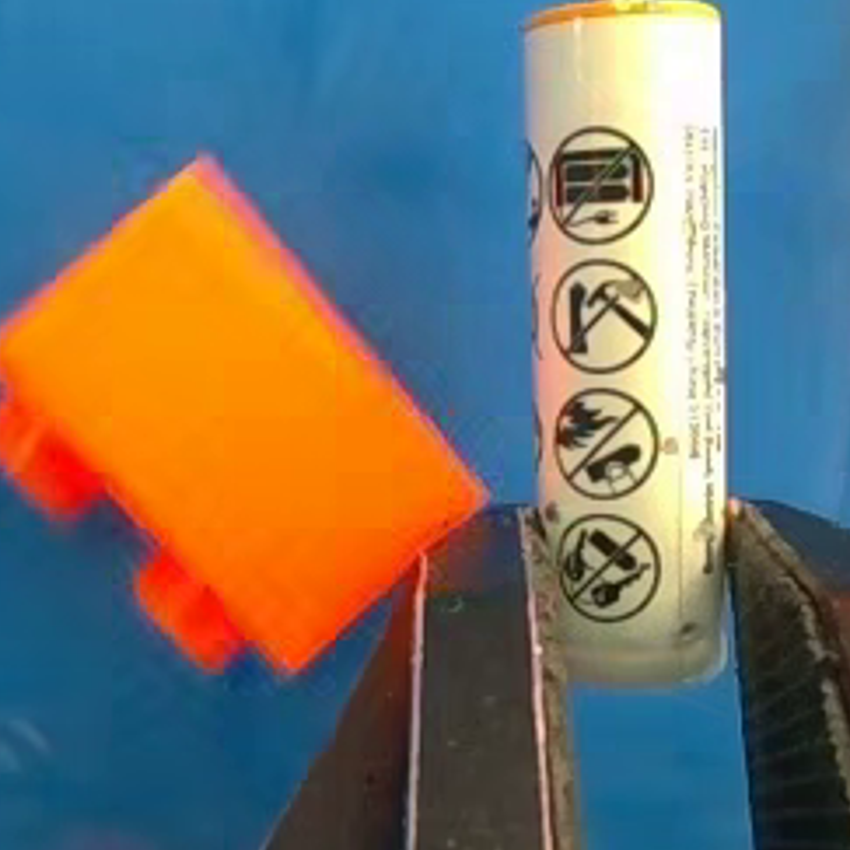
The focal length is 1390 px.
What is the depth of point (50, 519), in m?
0.124
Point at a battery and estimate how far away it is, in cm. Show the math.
Position in the image: (624, 68)
Opposite edges: (538, 340), (723, 335)
Apparent size = √((723 − 538)² + (340 − 335)²) = 185 px
Actual size ≈ 1.3 cm
Depth = focal length × actual size ÷ apparent size = 1390 × 1.3 ÷ 185 = 9.8 cm
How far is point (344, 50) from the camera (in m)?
0.126
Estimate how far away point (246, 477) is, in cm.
10.8
